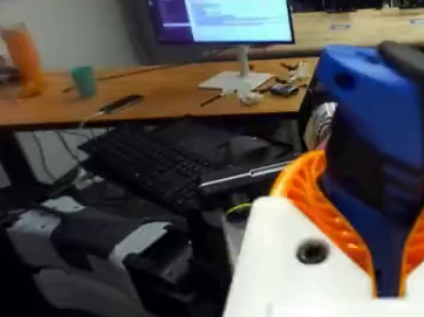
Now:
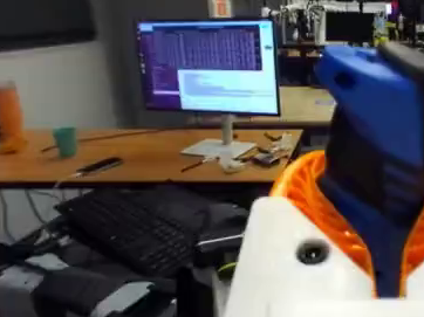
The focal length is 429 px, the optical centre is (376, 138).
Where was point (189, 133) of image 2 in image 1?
[204, 67]
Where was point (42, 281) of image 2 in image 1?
[59, 224]
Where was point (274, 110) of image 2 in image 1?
[288, 37]
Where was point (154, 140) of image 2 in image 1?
[170, 76]
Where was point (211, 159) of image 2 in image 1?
[229, 92]
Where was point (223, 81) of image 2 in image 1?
[232, 9]
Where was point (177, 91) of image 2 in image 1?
[187, 23]
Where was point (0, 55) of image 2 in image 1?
out of view
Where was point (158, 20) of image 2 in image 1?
out of view
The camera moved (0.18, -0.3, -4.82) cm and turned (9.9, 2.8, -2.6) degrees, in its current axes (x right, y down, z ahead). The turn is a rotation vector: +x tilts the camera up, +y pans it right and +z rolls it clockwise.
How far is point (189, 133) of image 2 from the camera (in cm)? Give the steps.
Same point in image 1: (204, 67)
Lens distortion: small
Without the rotation = (204, 67) rotated by (-9.9, -2.8, 2.6) degrees = (184, 133)
Parallax in x = 184 − 189 = -5 px, too small to triangulate
Depth by eye ≈ 201.5 cm
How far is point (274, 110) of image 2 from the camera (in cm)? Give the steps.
Same point in image 1: (288, 37)
Lens distortion: small
Without the rotation = (288, 37) rotated by (-9.9, -2.8, 2.6) degrees = (271, 108)
Parallax in x = 271 − 274 = -3 px, too small to triangulate
Depth by eye ≈ 165.8 cm
